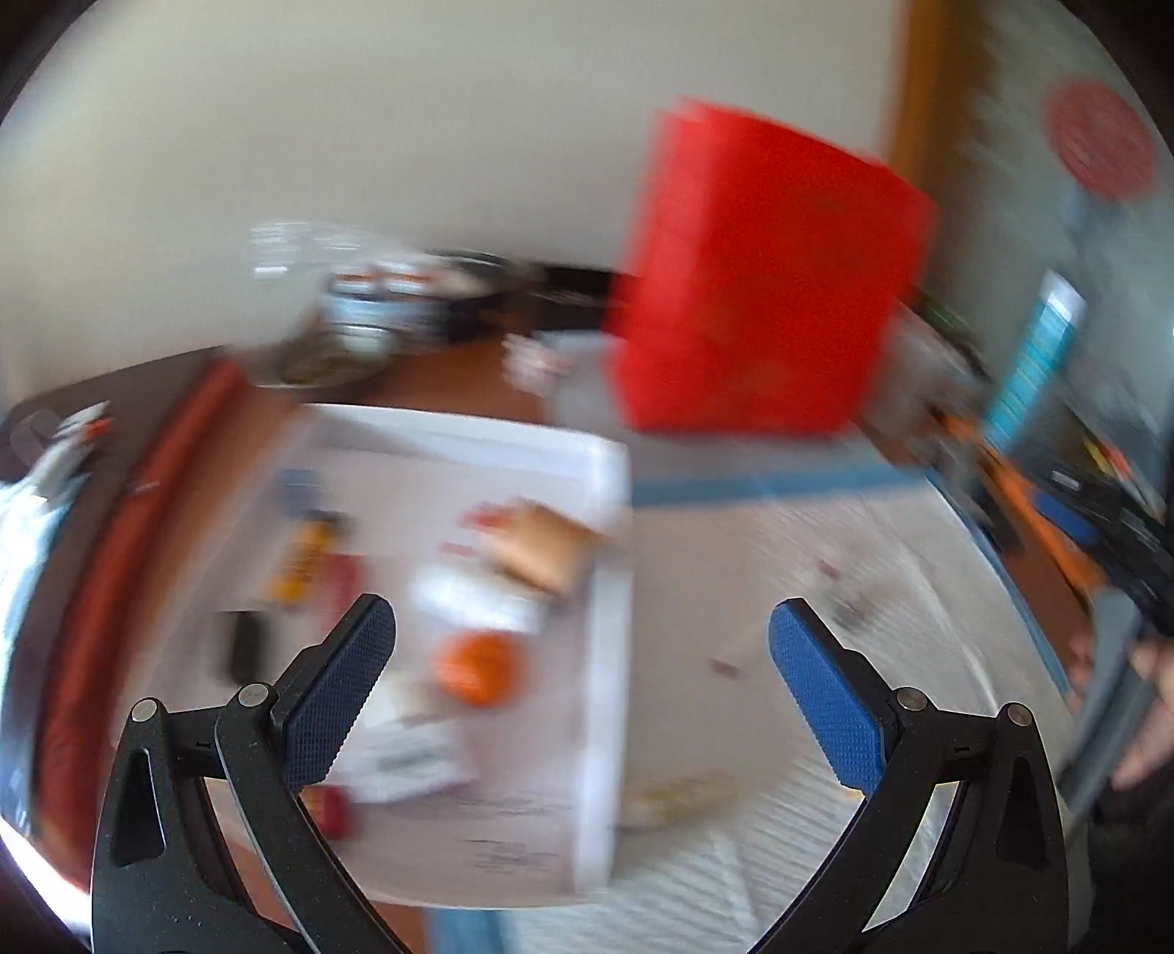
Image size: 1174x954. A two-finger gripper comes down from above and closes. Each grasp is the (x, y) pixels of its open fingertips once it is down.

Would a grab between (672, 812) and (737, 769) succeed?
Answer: No

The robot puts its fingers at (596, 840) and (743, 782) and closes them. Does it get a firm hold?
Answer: No

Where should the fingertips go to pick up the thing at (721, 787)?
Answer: [[658, 767], [687, 837]]

